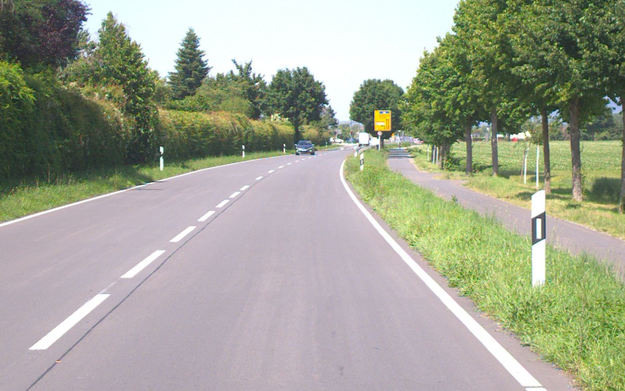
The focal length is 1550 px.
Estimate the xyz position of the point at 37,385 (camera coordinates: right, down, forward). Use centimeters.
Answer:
(-170, 116, 960)

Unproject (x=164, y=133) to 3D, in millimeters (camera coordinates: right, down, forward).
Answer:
(-7054, -2942, 73869)

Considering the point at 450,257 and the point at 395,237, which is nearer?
the point at 450,257

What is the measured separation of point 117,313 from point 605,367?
17.1ft

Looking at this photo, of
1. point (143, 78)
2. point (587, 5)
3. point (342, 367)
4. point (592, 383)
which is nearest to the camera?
point (592, 383)

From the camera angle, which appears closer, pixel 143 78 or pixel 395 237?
pixel 395 237

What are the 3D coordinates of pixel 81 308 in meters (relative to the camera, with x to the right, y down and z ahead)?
(-2.07, 1.01, 13.90)

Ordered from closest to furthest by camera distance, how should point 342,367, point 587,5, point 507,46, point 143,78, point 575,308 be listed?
point 342,367 → point 575,308 → point 587,5 → point 507,46 → point 143,78

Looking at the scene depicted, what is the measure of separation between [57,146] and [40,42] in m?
6.69

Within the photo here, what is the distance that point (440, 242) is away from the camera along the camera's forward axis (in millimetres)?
21210

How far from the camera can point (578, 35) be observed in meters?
46.3

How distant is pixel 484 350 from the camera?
11.5m

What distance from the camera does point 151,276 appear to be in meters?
17.3

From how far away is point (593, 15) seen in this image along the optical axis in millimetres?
45846

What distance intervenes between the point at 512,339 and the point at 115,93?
5298cm

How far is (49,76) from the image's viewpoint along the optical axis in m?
45.1

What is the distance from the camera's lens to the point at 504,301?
13.9 m

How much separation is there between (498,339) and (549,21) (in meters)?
36.4

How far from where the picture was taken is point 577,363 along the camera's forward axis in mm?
10285

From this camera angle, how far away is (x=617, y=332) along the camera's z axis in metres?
10.1

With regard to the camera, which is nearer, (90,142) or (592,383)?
(592,383)

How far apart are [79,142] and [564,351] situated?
39.6 metres

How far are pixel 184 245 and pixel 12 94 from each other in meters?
17.8
